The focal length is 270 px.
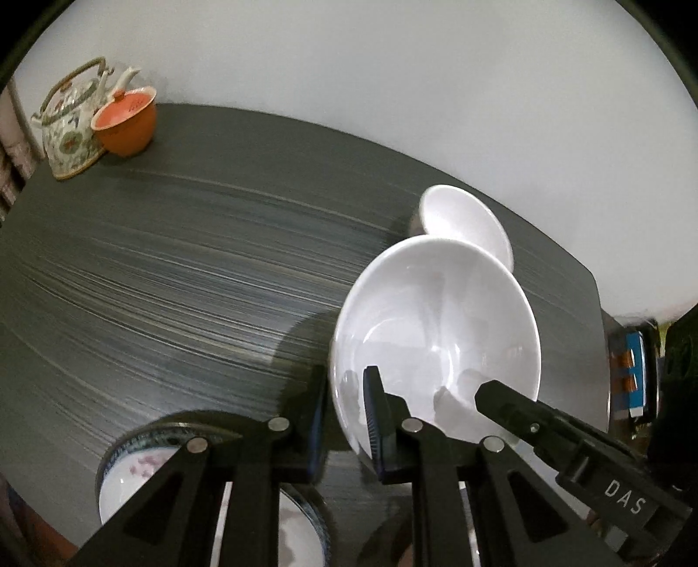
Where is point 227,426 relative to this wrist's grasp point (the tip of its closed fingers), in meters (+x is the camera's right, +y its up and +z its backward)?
(-0.083, -0.055, -0.037)

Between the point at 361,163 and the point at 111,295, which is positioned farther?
the point at 361,163

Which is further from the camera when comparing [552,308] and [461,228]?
[552,308]

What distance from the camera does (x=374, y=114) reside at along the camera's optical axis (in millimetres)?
272

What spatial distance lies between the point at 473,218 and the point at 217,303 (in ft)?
0.784

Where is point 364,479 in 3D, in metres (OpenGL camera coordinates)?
(0.016, -0.138, -0.179)

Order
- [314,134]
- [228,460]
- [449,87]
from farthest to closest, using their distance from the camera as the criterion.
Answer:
[314,134]
[449,87]
[228,460]

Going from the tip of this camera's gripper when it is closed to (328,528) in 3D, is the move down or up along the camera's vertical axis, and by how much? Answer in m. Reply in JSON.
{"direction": "down", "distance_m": 0.142}

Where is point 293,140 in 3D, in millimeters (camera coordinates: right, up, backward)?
(-57, 181, -266)

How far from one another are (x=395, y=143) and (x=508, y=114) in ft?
0.512

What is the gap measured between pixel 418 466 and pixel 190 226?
236 millimetres

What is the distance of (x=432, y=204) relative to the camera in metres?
0.221

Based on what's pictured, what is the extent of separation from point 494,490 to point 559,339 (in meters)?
0.389

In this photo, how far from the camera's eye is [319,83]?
0.786 feet

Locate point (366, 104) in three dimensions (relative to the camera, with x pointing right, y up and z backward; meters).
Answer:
(0.026, 0.234, -0.260)

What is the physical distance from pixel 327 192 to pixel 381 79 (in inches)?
6.01

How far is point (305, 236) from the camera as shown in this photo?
0.230 metres

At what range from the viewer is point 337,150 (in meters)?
0.278

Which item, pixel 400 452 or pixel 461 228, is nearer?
pixel 400 452

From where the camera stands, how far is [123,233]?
0.183 metres

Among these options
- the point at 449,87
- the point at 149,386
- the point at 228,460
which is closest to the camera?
the point at 228,460

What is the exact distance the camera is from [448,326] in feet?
0.568

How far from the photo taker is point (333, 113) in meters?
0.277

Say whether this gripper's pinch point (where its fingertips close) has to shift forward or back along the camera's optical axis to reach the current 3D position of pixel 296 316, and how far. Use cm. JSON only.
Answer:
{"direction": "forward", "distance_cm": 7.6}

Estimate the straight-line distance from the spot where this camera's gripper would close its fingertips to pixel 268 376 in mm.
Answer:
80

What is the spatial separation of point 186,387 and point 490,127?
40.9 centimetres

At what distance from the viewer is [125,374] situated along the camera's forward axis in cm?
15.4
